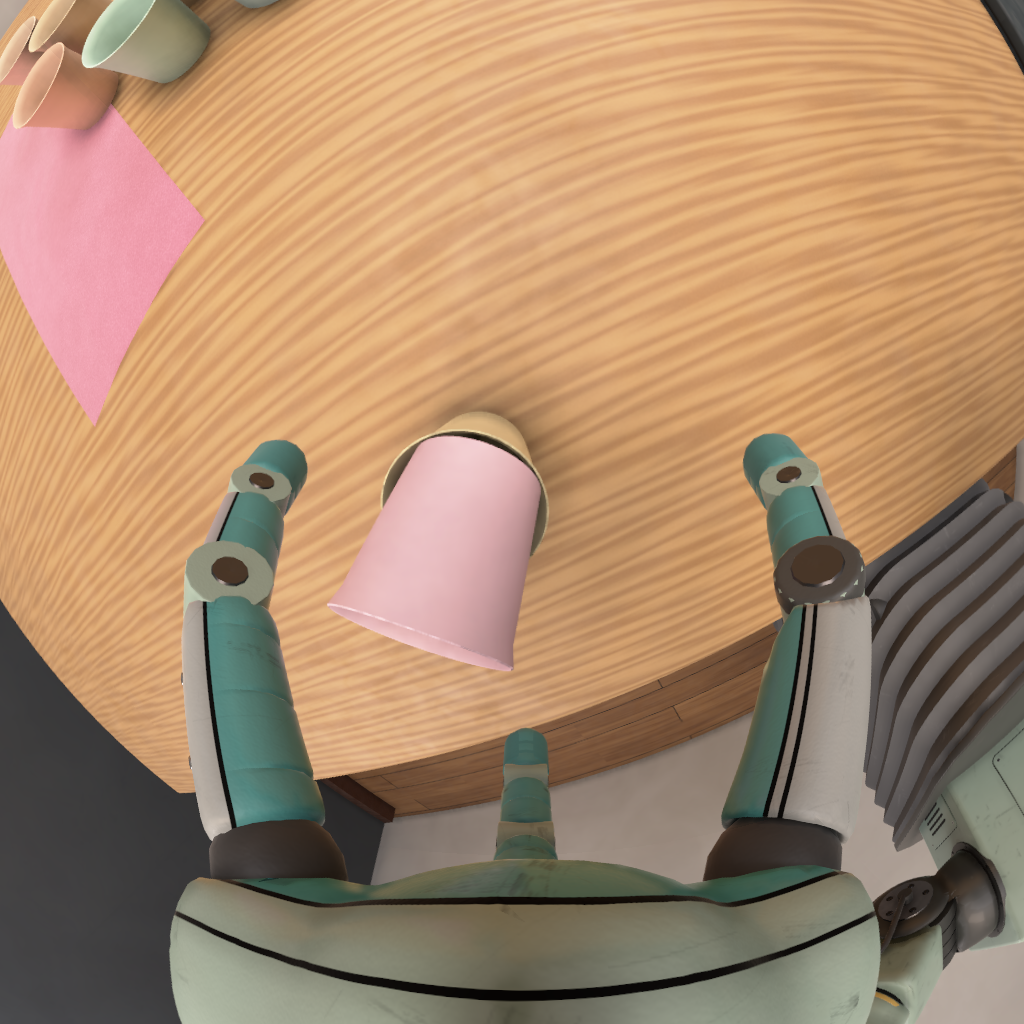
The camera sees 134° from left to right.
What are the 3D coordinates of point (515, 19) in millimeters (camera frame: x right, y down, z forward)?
(2, -332, 158)

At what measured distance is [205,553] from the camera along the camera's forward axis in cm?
6.7

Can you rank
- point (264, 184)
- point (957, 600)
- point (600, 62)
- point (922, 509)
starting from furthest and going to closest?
point (922, 509)
point (957, 600)
point (264, 184)
point (600, 62)

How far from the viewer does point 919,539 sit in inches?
13.31

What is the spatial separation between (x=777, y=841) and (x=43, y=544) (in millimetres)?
768

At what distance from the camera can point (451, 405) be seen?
283 millimetres

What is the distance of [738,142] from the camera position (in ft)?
0.628

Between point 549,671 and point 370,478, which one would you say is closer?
point 370,478

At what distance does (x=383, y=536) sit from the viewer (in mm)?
169

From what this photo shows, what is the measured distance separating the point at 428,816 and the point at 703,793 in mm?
1412

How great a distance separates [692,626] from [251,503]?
1.194 ft

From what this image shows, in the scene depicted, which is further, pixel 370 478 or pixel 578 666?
pixel 578 666

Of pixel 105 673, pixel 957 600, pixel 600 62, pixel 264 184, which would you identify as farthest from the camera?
pixel 105 673

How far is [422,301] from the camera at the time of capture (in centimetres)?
25.3

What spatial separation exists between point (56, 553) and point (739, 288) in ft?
2.679

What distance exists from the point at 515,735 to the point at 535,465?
18.4cm

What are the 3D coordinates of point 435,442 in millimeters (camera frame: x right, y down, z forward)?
(-34, -31, 192)

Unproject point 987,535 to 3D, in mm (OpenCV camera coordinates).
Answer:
(503, 25, 263)

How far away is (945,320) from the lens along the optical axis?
22.1cm

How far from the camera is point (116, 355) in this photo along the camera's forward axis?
0.260 meters

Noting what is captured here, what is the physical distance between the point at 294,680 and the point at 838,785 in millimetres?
488

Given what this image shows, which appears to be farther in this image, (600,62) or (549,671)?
(549,671)

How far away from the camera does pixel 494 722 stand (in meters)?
0.419
